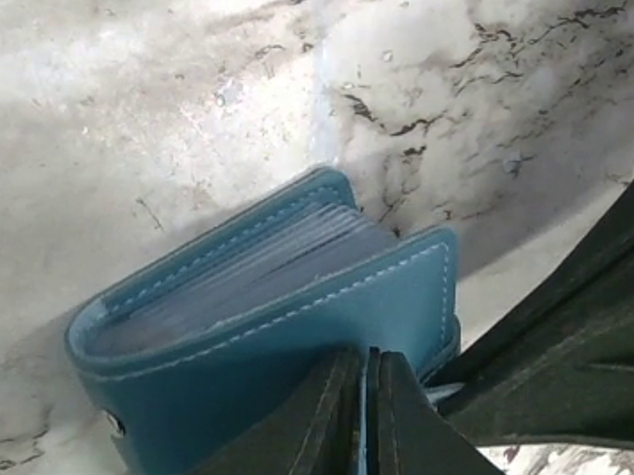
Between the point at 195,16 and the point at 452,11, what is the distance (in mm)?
63

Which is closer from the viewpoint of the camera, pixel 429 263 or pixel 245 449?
pixel 245 449

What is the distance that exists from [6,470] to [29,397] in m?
0.02

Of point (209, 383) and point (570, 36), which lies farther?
point (570, 36)

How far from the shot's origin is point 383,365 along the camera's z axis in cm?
13.4

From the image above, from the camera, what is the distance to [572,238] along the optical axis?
0.23 metres

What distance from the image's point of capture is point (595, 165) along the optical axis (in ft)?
0.72

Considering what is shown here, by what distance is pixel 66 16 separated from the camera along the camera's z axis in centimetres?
12.0

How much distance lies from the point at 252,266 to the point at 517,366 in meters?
0.06

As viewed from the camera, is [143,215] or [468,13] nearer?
[143,215]

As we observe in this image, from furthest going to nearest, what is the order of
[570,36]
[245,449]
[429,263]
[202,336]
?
[570,36], [429,263], [202,336], [245,449]

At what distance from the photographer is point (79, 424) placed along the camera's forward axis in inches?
5.83

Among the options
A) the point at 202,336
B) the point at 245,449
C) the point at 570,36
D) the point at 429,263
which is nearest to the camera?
the point at 245,449

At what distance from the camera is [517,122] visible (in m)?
0.19

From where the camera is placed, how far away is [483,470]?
8.1cm

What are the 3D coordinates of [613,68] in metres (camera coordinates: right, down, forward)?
(0.089, -0.051, 0.205)

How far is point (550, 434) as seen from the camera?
0.523ft

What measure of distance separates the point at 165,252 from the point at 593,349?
0.304 feet

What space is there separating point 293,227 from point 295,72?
32 millimetres

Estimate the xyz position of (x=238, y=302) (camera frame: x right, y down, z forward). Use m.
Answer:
(-0.015, 0.013, 0.139)

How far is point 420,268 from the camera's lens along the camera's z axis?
14.9cm

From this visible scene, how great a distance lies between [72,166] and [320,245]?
4.9 cm

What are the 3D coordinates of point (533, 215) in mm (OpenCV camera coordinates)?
(66, -7, 209)
